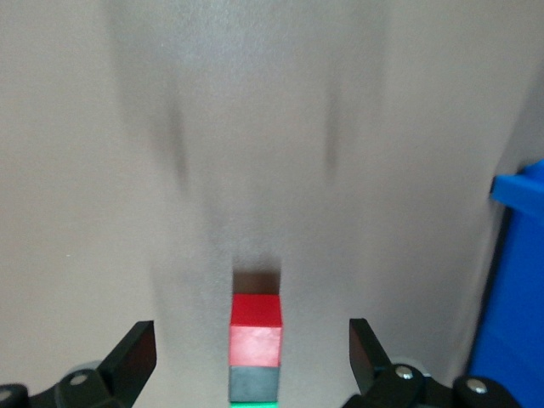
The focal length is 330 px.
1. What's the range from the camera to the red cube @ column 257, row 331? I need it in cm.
21.0 centimeters
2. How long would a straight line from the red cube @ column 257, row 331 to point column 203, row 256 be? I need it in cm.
6.3 centimeters
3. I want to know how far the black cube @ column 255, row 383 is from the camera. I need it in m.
0.223 meters
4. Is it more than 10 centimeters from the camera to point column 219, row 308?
Yes
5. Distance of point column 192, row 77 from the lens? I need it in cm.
19.5 centimeters
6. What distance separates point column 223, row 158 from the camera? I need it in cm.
21.1 centimeters
